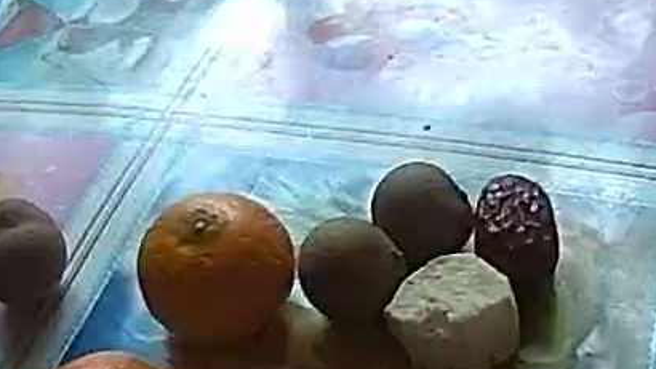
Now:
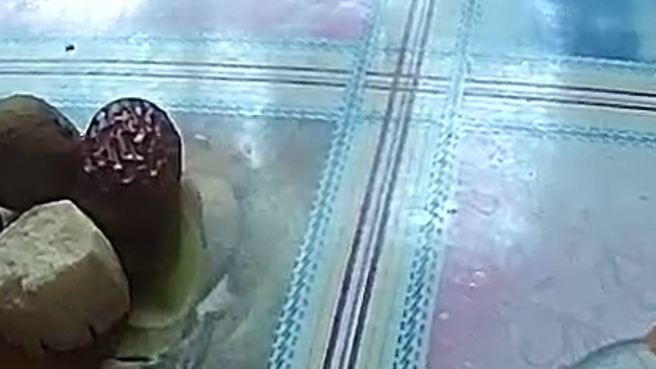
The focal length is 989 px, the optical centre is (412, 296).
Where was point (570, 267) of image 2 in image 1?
out of view
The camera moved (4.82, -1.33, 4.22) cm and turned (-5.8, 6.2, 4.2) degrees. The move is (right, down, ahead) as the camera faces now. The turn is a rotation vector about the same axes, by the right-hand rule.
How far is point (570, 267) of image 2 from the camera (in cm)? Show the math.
In image 1: out of view, so can't triangulate
Estimated depth ≈ 16.4 cm
